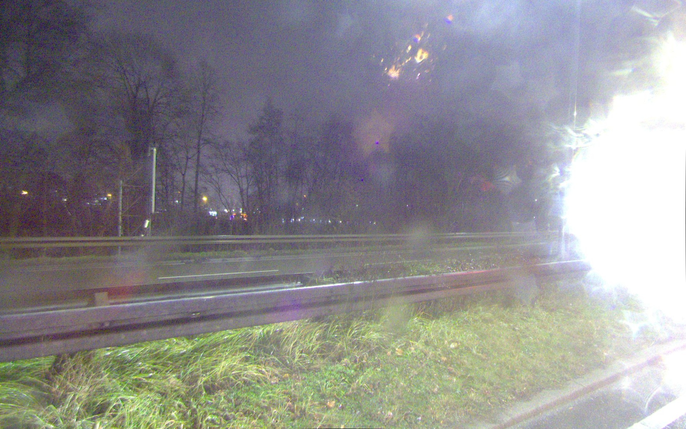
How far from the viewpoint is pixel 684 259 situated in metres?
9.59

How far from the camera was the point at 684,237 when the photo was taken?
10.9 meters

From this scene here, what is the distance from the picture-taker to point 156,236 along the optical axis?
1211 cm

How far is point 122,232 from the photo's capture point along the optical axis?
1404 cm

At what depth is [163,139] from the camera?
33.6m

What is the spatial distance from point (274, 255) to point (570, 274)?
10.2 m

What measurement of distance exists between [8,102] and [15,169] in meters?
4.21

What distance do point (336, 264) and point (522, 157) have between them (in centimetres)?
3708

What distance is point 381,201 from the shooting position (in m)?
24.4

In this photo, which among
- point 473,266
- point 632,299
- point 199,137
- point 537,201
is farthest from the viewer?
point 199,137

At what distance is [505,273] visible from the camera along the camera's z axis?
5.04 meters

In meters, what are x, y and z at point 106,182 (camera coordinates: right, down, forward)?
(-8.46, -1.17, 12.43)

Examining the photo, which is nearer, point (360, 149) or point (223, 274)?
point (223, 274)

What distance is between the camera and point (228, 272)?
350 inches

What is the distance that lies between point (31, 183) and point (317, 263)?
17.8 metres

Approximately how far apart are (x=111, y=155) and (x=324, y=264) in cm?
1429

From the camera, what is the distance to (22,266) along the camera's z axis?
9.82 m

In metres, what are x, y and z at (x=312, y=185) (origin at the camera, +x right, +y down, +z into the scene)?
(-2.23, -2.06, 23.78)

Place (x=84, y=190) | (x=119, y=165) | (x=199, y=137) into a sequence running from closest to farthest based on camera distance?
(x=119, y=165) → (x=84, y=190) → (x=199, y=137)

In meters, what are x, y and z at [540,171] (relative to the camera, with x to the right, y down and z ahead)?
(20.91, -4.72, 37.70)

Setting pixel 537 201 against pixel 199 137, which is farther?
pixel 199 137

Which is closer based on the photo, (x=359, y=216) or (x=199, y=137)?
(x=359, y=216)

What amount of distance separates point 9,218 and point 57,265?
372 inches
